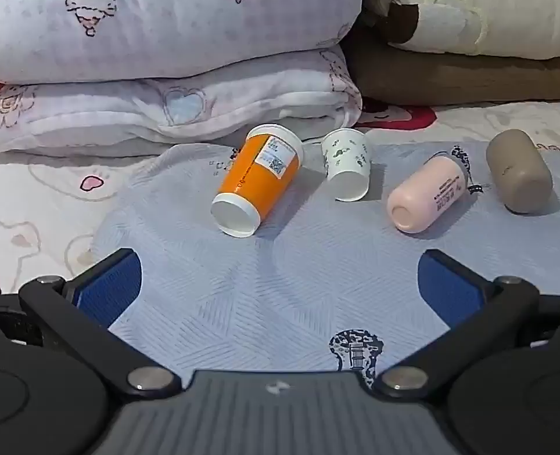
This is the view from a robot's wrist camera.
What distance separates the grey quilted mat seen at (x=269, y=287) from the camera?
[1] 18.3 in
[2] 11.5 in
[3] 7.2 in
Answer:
[1] 18.3 in
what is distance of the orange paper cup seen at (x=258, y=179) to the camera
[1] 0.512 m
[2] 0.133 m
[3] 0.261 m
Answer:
[1] 0.512 m
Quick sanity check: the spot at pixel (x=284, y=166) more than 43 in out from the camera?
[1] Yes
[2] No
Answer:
[2] No
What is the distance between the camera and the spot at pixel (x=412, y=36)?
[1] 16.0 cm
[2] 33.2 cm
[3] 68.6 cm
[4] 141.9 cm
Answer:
[3] 68.6 cm
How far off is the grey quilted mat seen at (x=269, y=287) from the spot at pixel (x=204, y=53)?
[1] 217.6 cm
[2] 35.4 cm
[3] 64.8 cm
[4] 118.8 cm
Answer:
[2] 35.4 cm
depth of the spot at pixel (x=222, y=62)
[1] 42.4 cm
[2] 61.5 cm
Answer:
[2] 61.5 cm
